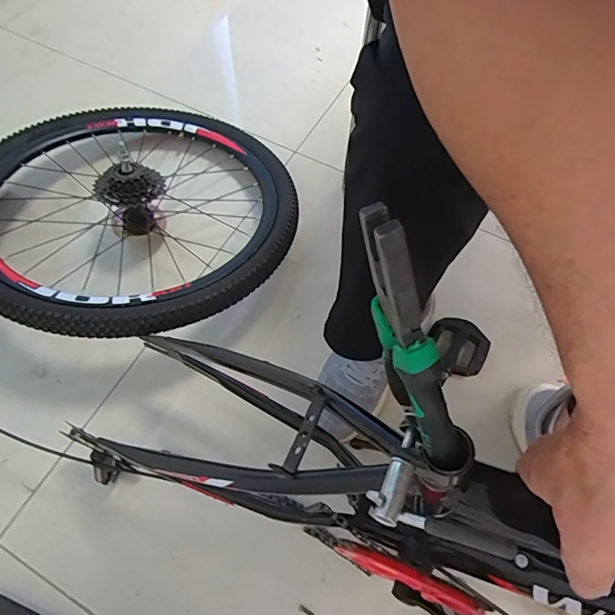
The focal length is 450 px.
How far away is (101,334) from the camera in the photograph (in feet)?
1.89

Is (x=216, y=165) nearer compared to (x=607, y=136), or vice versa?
(x=607, y=136)

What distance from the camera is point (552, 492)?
223 mm

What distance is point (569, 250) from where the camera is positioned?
0.619ft

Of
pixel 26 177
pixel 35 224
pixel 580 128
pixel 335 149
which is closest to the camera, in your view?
pixel 580 128

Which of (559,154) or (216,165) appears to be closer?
(559,154)

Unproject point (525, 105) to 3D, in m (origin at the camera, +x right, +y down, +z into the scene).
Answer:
(0.087, -0.080, 0.181)

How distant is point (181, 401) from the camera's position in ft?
2.23

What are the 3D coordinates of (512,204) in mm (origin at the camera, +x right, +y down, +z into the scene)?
(91, -46, 201)

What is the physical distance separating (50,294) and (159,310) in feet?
0.49

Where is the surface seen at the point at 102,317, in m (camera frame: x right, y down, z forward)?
(-0.254, 0.013, 0.566)

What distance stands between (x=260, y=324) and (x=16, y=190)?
44.4 centimetres

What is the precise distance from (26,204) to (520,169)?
788 millimetres

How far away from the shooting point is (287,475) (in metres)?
0.34

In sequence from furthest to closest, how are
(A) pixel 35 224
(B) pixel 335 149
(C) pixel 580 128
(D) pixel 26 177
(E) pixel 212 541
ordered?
(B) pixel 335 149, (D) pixel 26 177, (A) pixel 35 224, (E) pixel 212 541, (C) pixel 580 128

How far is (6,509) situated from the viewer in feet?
2.00

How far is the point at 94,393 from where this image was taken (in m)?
0.67

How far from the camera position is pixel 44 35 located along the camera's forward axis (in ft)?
3.45

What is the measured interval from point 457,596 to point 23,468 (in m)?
0.58

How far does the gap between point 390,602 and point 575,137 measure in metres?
0.59

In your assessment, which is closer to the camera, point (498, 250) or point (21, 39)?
point (498, 250)

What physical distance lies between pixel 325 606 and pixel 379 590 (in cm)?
7.1

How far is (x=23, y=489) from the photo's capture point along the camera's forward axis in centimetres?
61.9
